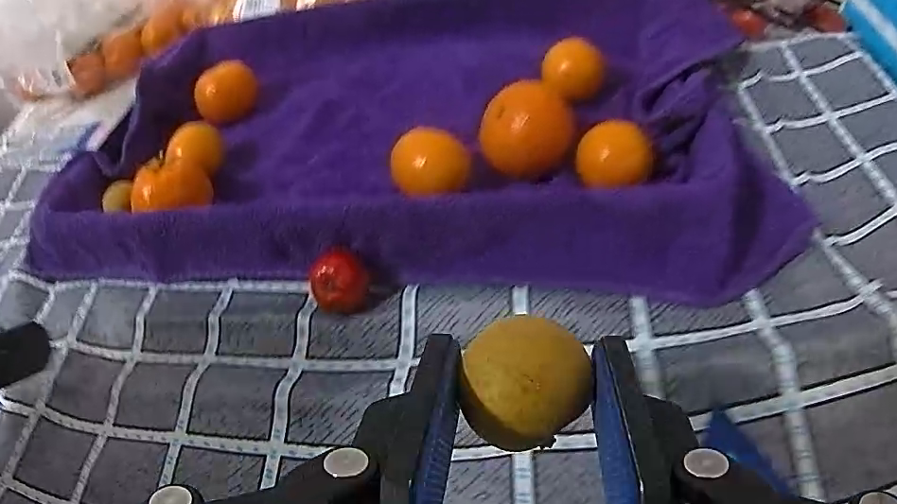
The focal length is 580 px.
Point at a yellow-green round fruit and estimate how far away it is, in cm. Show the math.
Location: (527, 392)
Endpoints: (472, 428), (572, 333)
Apparent size = sqrt((572 - 472)^2 + (428 - 333)^2) = 138 px
True size: about 2.7 cm
Depth = focal length * true size / apparent size = 580 * 2.7 / 138 = 11.3 cm
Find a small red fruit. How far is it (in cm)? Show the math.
Location: (341, 278)
Endpoints: (339, 250), (339, 313)
Apparent size = 313 - 250 = 63 px
True size: about 2.4 cm
Depth = focal length * true size / apparent size = 580 * 2.4 / 63 = 22.1 cm
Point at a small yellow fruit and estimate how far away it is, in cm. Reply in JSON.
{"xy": [115, 193], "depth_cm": 25.6}
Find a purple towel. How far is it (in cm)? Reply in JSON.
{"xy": [344, 53], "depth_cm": 36.8}
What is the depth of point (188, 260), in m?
0.226
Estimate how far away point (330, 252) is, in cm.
21.3
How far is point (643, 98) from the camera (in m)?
0.249
